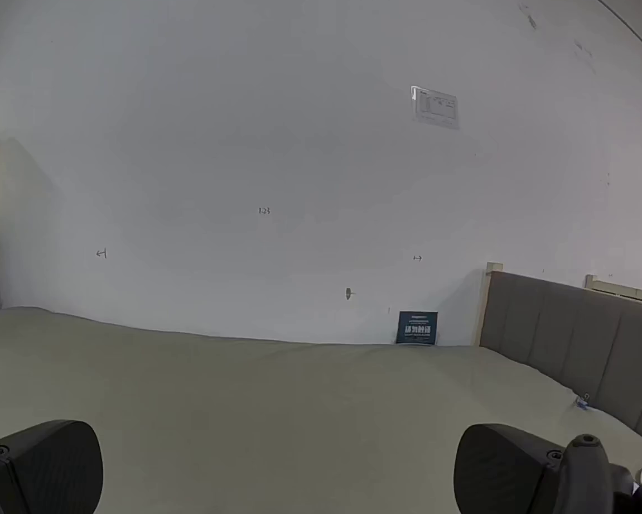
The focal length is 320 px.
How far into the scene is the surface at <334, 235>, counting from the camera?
The camera is 46.4 inches from the surface at <334, 235>.
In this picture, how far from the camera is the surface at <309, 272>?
The camera is 46.1 inches from the surface at <309, 272>.
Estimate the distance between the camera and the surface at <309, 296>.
Its depth is about 46.3 inches.
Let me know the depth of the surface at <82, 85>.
Maybe 38.2 inches.
